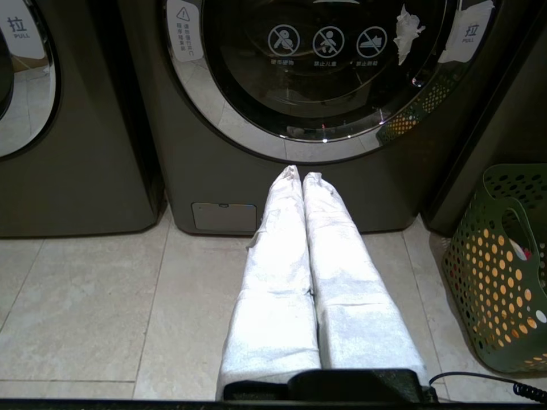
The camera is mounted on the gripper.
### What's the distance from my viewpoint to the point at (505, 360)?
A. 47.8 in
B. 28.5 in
B

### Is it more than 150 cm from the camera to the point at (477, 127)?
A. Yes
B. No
B

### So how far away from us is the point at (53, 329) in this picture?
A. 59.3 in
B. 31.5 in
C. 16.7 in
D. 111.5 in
B

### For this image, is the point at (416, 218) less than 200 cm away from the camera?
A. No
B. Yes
B

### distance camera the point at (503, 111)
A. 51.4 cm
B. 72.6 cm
B

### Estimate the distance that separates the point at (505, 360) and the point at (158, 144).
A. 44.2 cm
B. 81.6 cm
B

